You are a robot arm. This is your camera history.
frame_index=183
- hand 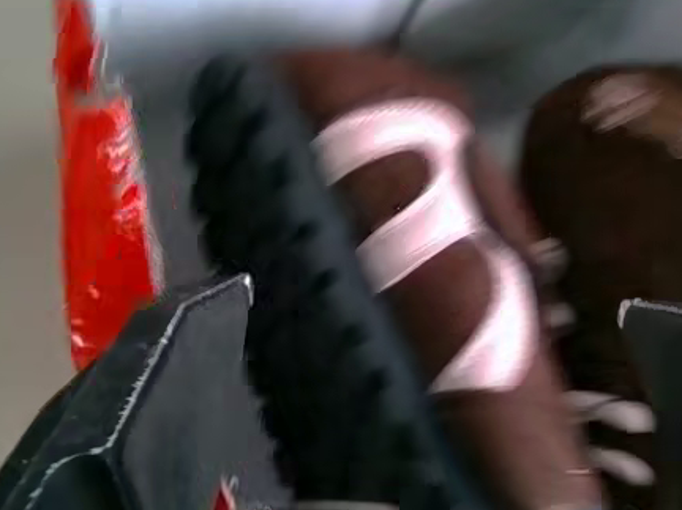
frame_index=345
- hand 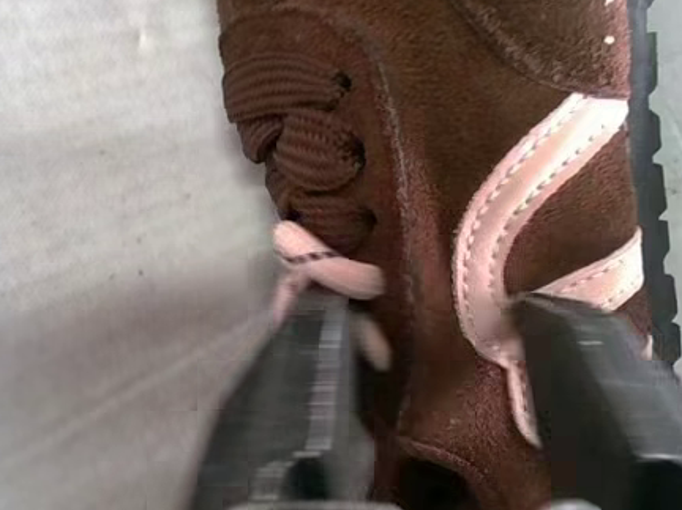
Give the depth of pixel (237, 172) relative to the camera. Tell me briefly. Depth: 11.6 cm.
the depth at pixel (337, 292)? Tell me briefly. About 10.0 cm from the camera.
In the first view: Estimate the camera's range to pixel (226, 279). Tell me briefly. That's 10.0 cm.
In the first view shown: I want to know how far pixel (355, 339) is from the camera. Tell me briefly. The camera is 12.8 cm from pixel (355, 339).
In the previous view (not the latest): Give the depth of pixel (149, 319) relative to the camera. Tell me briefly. I'd say 7.8 cm.
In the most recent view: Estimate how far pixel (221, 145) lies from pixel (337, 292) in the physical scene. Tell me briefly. Roughly 3.6 cm.
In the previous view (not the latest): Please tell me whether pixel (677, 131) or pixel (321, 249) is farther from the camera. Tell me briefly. Pixel (677, 131).
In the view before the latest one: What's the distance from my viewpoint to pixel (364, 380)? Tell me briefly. Around 12.6 cm.
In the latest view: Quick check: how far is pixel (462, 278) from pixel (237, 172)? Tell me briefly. That's roughly 4.6 cm.
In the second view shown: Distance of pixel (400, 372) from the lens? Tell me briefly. About 10.0 cm from the camera.
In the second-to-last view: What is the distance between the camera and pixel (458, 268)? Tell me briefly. About 13.9 cm from the camera.
